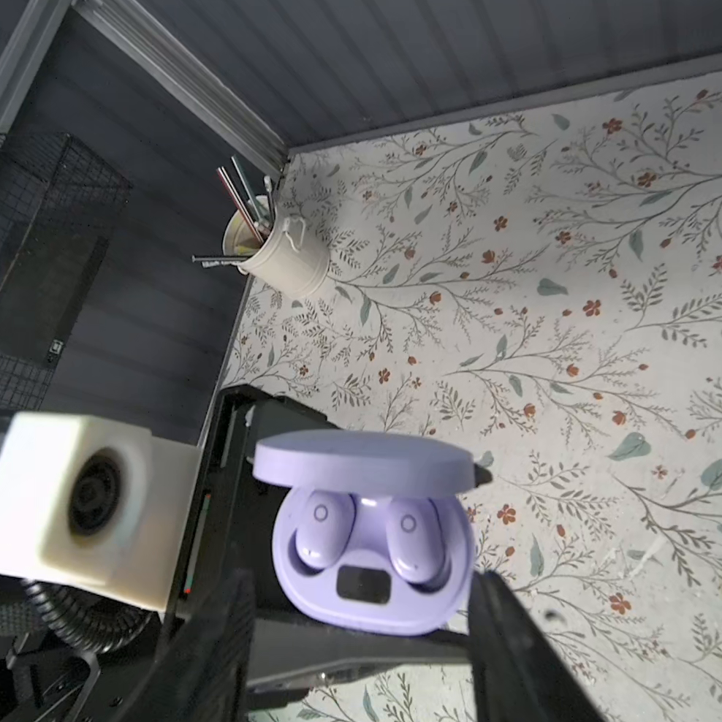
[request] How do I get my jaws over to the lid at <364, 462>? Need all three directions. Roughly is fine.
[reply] Left by 0 inches; up by 0 inches; forward by 1 inch
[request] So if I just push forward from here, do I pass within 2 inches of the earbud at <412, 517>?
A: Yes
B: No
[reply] A
